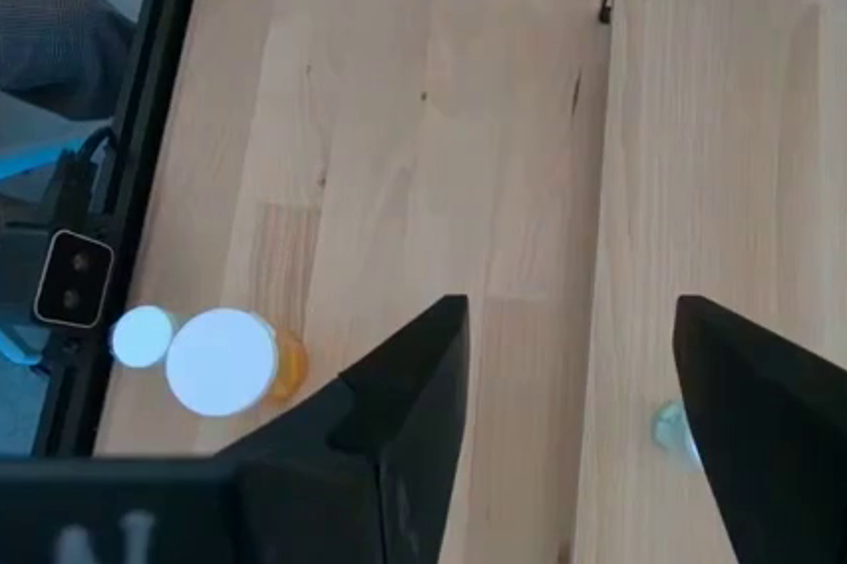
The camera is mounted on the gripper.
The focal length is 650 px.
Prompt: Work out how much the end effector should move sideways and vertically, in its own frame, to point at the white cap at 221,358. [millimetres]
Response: left by 135 millimetres / down by 95 millimetres

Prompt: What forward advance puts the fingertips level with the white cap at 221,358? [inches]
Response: 5.5 inches

